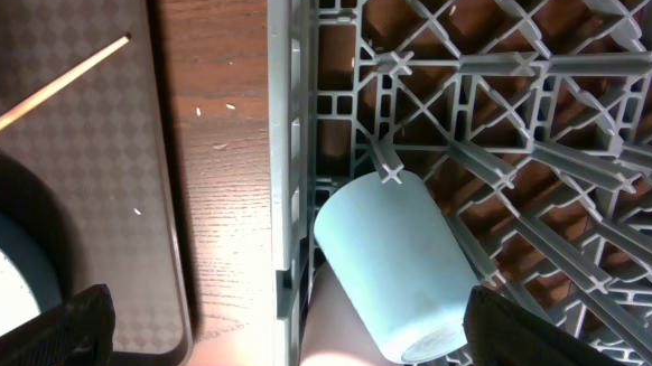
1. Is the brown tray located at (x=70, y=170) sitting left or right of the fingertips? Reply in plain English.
In this image, the brown tray located at (x=70, y=170) sits on the gripper's left.
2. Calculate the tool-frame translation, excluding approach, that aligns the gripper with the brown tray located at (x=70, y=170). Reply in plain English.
To line the gripper up with the brown tray located at (x=70, y=170) in its own frame, it should move 0.190 m to the left and 0.045 m down.
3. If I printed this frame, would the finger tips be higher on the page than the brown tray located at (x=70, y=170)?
No.
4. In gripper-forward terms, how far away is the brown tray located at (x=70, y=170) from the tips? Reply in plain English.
The axial distance from the jaws to the brown tray located at (x=70, y=170) is 0.207 m.
